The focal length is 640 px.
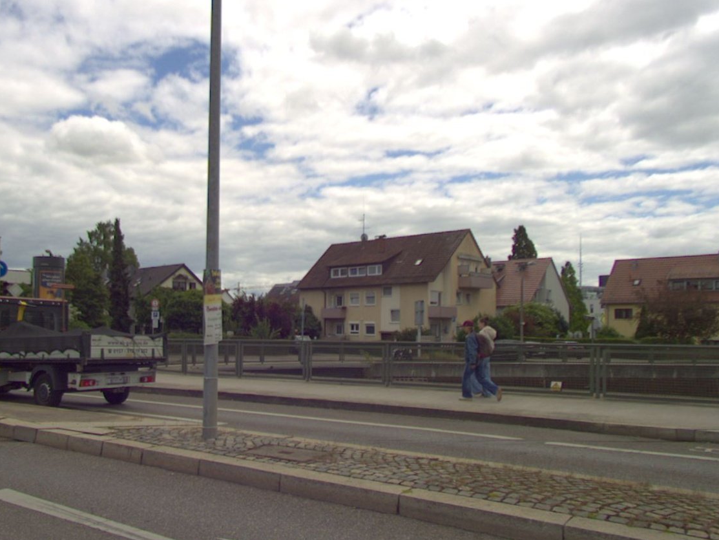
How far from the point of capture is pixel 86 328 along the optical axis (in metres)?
13.6

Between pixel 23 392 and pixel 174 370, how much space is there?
3.40m

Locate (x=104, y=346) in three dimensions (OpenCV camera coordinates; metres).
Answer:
(-4.40, 1.29, 10.62)

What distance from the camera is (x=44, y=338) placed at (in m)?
11.7

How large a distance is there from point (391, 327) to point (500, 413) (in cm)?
4771

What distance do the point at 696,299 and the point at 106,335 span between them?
55.5 metres

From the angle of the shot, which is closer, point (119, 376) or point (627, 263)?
point (119, 376)

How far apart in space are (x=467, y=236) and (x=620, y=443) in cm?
5218

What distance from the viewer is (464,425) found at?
37.5ft

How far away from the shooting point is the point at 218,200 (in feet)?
24.1

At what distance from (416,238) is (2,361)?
54109mm

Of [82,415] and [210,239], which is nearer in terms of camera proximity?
[210,239]

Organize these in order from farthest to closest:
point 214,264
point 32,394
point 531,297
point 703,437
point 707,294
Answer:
1. point 531,297
2. point 707,294
3. point 32,394
4. point 703,437
5. point 214,264

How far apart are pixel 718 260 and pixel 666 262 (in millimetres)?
4612

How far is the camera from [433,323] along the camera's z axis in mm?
57760

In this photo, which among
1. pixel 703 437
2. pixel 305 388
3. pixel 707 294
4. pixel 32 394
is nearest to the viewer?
pixel 703 437

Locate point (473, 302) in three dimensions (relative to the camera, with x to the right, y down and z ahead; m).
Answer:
(10.20, 2.94, 61.75)

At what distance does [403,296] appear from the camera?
59.0 m

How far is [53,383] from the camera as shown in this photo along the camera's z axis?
12.0 m

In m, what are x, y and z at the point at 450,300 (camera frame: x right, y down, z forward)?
(7.77, 2.65, 58.84)

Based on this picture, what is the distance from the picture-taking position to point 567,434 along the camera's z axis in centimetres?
1050

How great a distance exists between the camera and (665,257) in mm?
76657

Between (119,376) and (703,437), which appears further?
(119,376)
